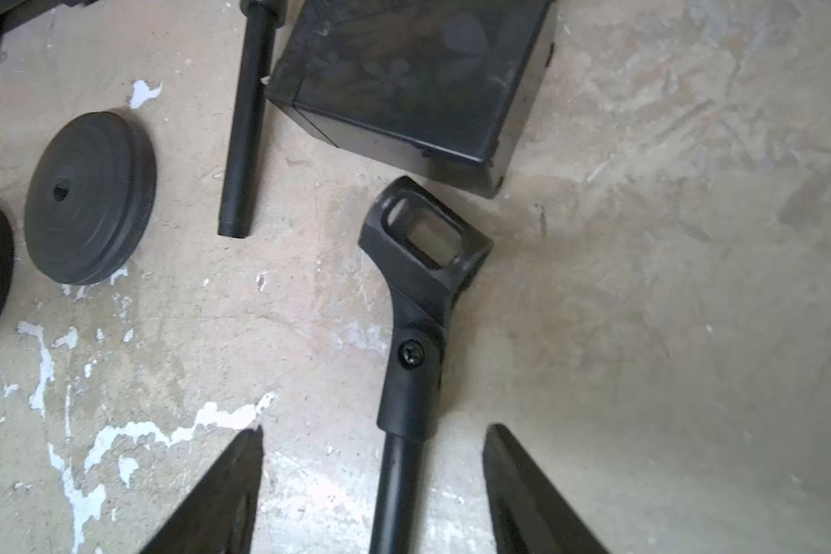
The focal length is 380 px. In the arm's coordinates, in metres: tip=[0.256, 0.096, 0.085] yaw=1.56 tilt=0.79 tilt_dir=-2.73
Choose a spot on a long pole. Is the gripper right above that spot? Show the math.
Long pole: at (407, 365)
Spot straight below the gripper: (424, 413)
Gap right in the picture ≈ -0.006 m
Gap up in the picture ≈ 0.016 m
Picture right, in the arm's axes = (cos(yaw), sin(yaw)) = (cos(1.56), sin(1.56)) = (0.011, 1.000)
Picture up, in the arm's axes = (-sin(yaw), cos(yaw)) = (-1.000, 0.011)
Move = gap right * picture right + gap up * picture up = -0.006 * (0.011, 1.000) + 0.016 * (-1.000, 0.011) = (-0.016, -0.006) m
Goal = tip + move = (0.256, 0.096) + (-0.016, -0.006) = (0.240, 0.090) m
Length of the move = sqrt((-0.016)^2 + (-0.006)^2) = 0.017 m
Lined up (within 0.02 m)? 0.017 < 0.02, so yes
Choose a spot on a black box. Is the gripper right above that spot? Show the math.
Black box: at (416, 60)
Spot straight below the gripper: (424, 413)
Gap right in the picture ≈ 0.009 m (as if seen from straight overhead; perspective puts the point's pixel left of the landing spot)
Gap up in the picture ≈ 0.118 m
Picture right, in the arm's axes = (cos(yaw), sin(yaw)) = (cos(1.56), sin(1.56)) = (0.011, 1.000)
Picture up, in the arm's axes = (-sin(yaw), cos(yaw)) = (-1.000, 0.011)
Move = gap right * picture right + gap up * picture up = 0.009 * (0.011, 1.000) + 0.118 * (-1.000, 0.011) = (-0.118, 0.010) m
Goal = tip + move = (0.256, 0.096) + (-0.118, 0.010) = (0.138, 0.106) m
Length of the move = sqrt((-0.118)^2 + 0.010^2) = 0.118 m
Lined up (within 0.02 m)? 0.118 >= 0.02, so no
